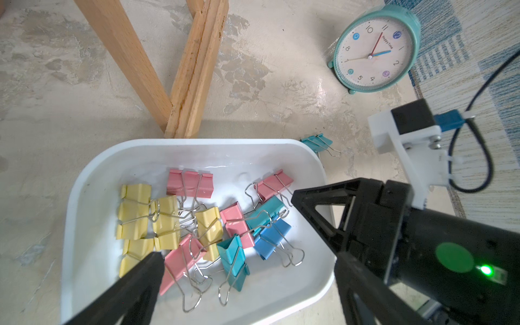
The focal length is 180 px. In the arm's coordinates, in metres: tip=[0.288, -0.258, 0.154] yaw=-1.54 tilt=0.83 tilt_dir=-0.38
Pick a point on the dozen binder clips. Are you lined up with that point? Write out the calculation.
Dozen binder clips: at (197, 225)
Going straight down, the gripper lands at: (208, 236)
Error right in the picture: about -0.011 m
Error up in the picture: about 0.010 m
Picture right, in the arm's axes = (cos(yaw), sin(yaw)) = (cos(-1.54), sin(-1.54)) = (0.031, -1.000)
Picture up, in the arm's axes = (-sin(yaw), cos(yaw)) = (1.000, 0.031)
Move = error right * picture right + error up * picture up = -0.011 * (0.031, -1.000) + 0.010 * (1.000, 0.031) = (0.010, 0.011) m
Target = tip + move = (0.288, -0.258) + (0.010, 0.011) = (0.298, -0.247) m
Distance to move = sqrt(0.010^2 + 0.011^2) = 0.015 m
Lined up (within 0.02 m)? 0.015 < 0.02, so yes
